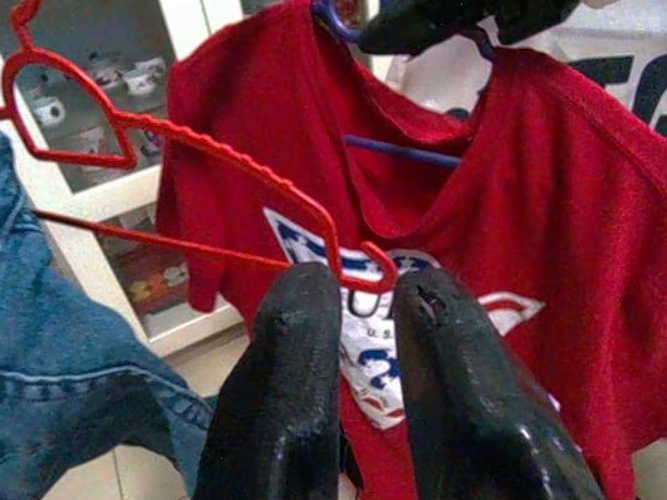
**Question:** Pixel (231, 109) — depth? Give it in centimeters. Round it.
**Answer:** 38

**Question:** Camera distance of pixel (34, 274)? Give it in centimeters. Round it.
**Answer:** 21

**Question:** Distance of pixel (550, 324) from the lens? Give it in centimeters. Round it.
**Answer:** 34

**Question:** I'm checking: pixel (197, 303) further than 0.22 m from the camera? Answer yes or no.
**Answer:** Yes.

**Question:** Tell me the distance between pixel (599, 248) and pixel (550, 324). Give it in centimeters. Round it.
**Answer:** 7

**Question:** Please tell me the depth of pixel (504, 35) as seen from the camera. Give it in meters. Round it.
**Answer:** 0.26

